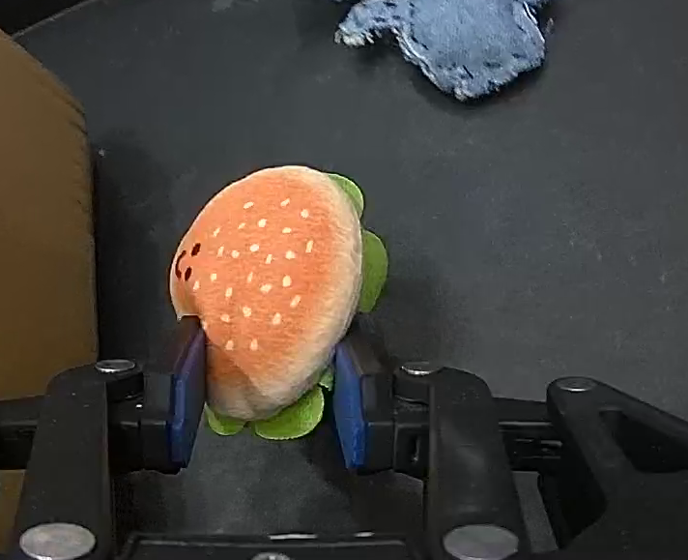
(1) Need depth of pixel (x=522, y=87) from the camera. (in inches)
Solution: 8.3 in
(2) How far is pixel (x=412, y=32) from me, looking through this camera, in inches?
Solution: 8.3 in
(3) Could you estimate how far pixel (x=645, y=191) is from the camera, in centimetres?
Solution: 19.2 cm
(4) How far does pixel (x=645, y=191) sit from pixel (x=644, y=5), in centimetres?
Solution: 6.6 cm
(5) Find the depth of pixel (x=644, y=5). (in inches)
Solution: 8.2 in
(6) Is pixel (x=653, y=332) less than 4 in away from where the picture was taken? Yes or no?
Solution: no
